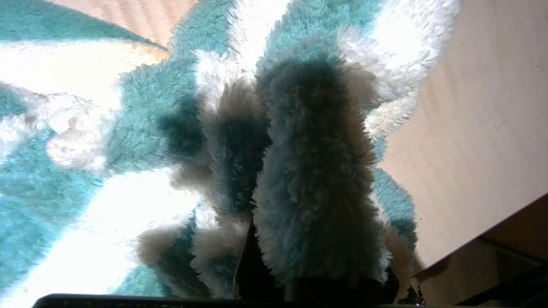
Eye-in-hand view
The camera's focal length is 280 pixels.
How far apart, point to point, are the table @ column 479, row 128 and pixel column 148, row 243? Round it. 19 cm
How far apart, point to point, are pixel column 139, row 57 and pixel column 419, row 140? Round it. 15 cm
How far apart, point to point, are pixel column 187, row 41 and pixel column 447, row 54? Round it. 14 cm
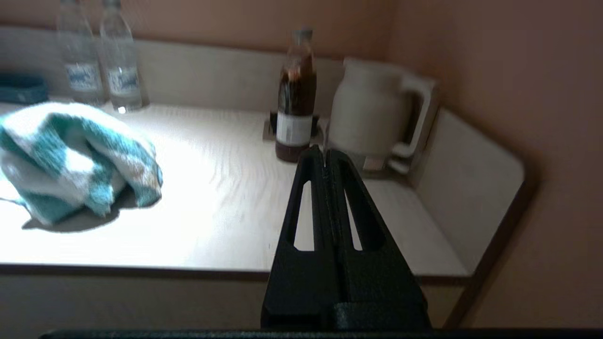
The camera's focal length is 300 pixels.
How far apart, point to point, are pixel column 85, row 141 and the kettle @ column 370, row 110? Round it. 39 cm
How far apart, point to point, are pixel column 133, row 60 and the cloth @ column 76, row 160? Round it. 41 cm
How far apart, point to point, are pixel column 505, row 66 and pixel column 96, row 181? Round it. 51 cm
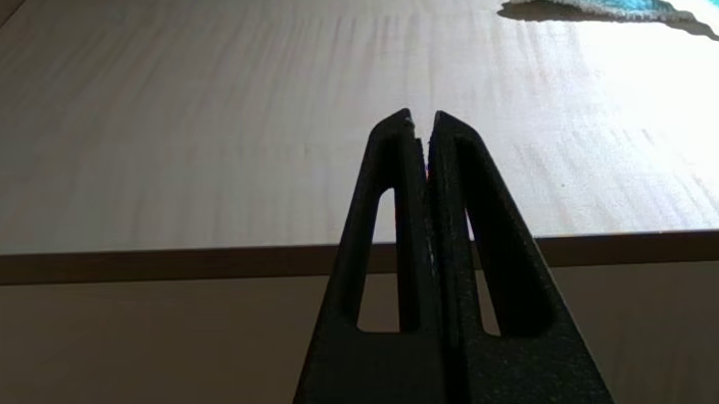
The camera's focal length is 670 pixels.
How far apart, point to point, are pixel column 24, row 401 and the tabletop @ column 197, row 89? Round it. 20 cm
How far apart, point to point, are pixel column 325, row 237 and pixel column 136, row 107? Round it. 15 cm
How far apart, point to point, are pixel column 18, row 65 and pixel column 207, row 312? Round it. 22 cm
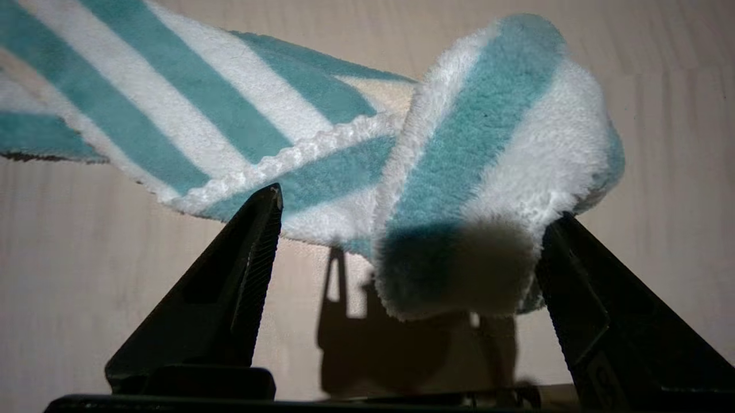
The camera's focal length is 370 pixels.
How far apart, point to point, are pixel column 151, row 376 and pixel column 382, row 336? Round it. 19 cm
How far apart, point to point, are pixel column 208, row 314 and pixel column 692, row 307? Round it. 29 cm
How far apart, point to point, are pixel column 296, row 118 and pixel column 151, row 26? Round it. 12 cm
